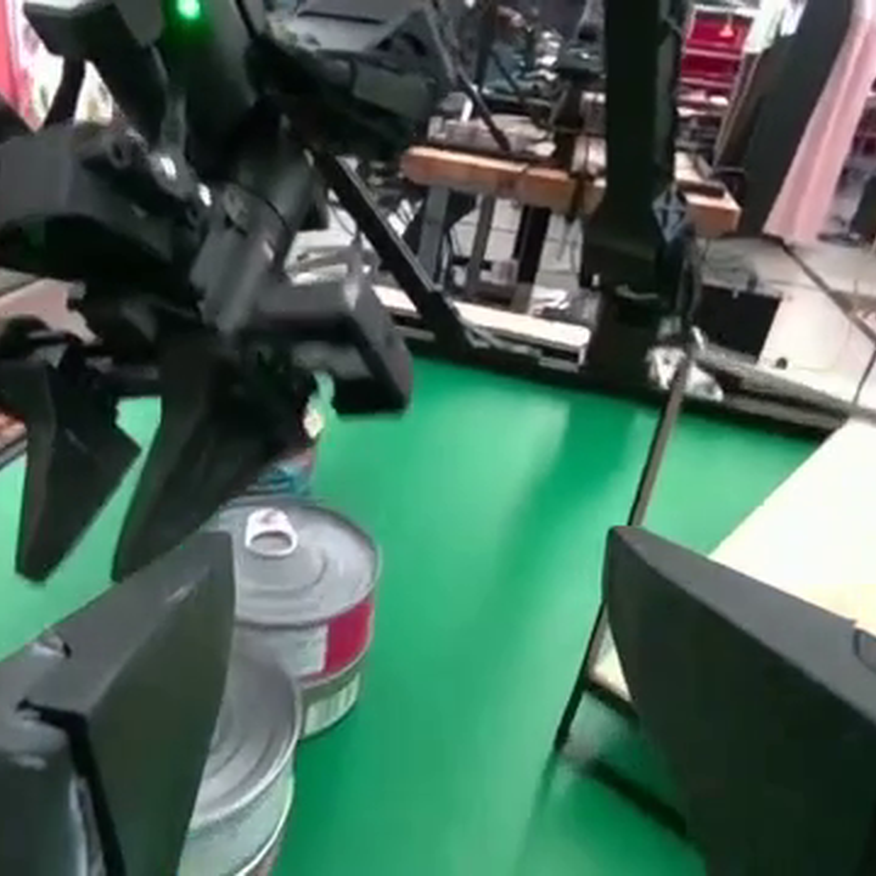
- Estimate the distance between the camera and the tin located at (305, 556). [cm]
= 32.5
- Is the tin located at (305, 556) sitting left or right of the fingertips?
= left
